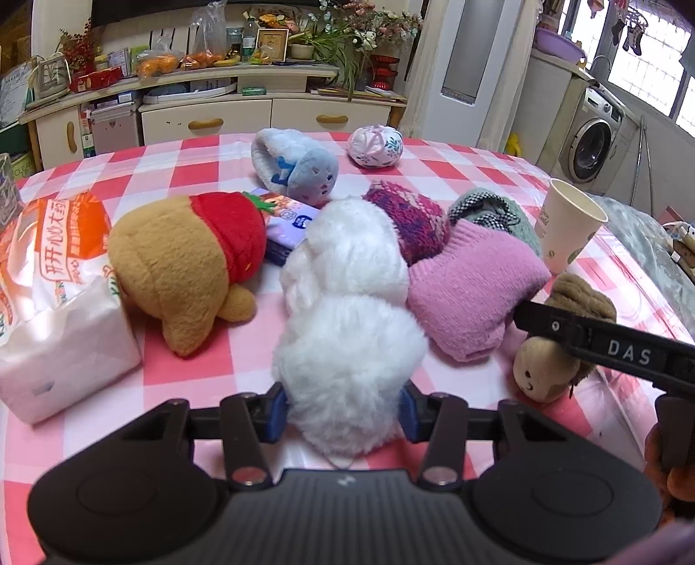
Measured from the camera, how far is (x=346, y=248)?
0.138m

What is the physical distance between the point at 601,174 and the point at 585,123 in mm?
506

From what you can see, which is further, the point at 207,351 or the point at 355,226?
the point at 207,351

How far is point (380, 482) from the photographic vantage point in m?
0.059

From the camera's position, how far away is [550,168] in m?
1.377

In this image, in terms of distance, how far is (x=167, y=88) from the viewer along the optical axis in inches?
34.91

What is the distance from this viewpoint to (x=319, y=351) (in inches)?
4.52

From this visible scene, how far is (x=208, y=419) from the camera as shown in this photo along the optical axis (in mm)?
90

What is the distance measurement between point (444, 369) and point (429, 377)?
0.041ft

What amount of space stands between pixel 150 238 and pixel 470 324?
169mm

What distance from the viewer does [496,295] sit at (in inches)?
6.72

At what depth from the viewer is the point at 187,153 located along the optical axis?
0.323 meters

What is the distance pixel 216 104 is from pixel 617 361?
1296mm

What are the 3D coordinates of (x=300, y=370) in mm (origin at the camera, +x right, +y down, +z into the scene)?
(-16, 24, 116)

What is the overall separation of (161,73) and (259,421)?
1290 mm

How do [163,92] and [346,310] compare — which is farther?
[163,92]

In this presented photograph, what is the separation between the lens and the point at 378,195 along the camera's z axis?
0.205 m

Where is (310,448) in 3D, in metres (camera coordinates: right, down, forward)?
(-0.016, 0.064, 0.135)

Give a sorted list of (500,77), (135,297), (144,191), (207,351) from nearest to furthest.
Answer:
(135,297) < (207,351) < (144,191) < (500,77)

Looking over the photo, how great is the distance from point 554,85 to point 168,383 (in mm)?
1970

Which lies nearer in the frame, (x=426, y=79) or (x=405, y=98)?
(x=426, y=79)

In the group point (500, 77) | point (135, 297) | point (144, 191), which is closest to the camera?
point (135, 297)

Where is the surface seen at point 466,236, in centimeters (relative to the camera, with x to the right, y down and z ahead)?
(7.7, -4.4, 19.4)
